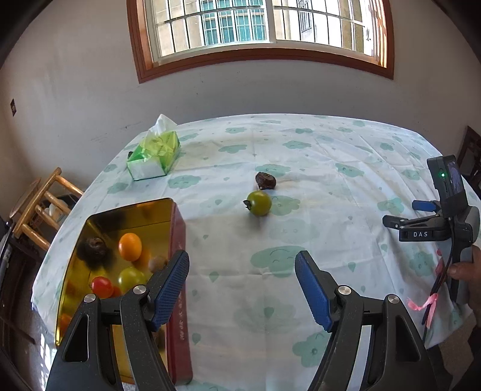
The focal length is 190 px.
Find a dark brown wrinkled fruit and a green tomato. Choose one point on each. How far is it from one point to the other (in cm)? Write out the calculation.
Dark brown wrinkled fruit: at (264, 180), depth: about 29.8 cm
Green tomato: at (258, 202), depth: about 25.6 cm
Gap in the image plane: about 4.0 cm
Depth gap = 29.8 - 25.6 = 4.2 cm
Straight-line distance = sqrt(gap in the image plane^2 + depth gap^2) = sqrt(4.0^2 + 4.2^2) = 5.8 cm
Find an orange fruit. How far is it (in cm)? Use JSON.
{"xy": [129, 243], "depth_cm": 21.6}
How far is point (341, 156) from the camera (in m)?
0.378
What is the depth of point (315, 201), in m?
0.282
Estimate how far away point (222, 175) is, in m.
0.356
